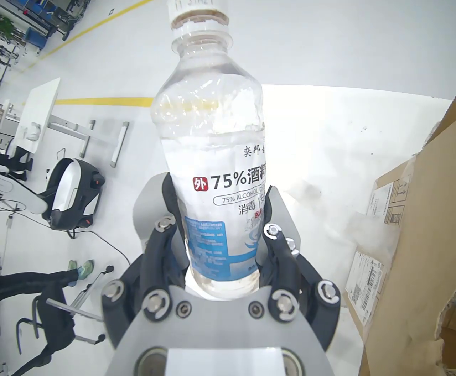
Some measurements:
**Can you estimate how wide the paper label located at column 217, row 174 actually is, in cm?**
It measures about 5.2 cm.

